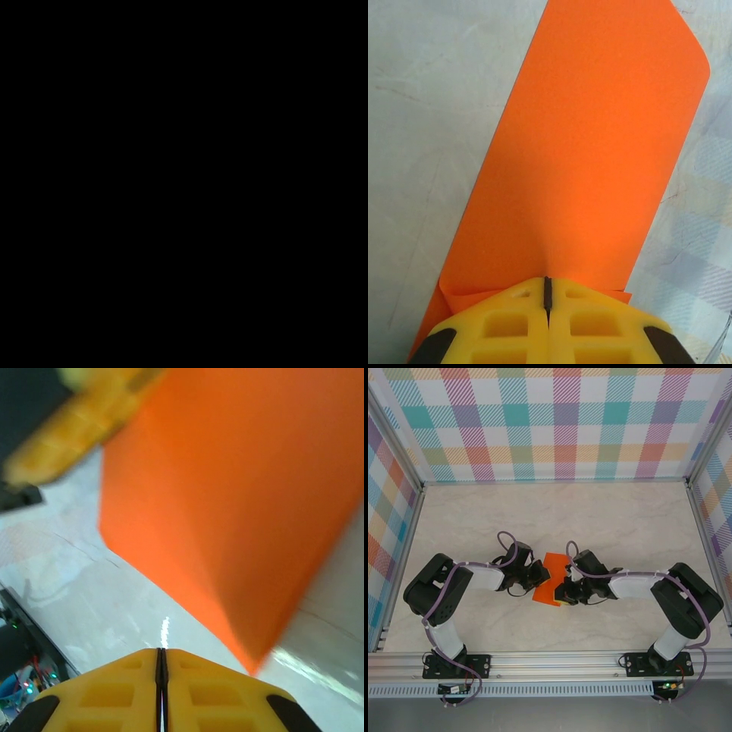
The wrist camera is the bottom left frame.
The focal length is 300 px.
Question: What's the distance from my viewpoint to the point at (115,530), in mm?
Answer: 141 millimetres

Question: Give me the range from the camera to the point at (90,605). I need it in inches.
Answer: 7.8 inches

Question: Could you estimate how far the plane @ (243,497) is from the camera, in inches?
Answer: 3.4 inches

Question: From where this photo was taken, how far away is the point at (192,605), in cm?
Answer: 12.0 centimetres

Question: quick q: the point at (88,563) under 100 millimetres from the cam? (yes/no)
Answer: no

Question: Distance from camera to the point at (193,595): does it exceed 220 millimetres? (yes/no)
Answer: no

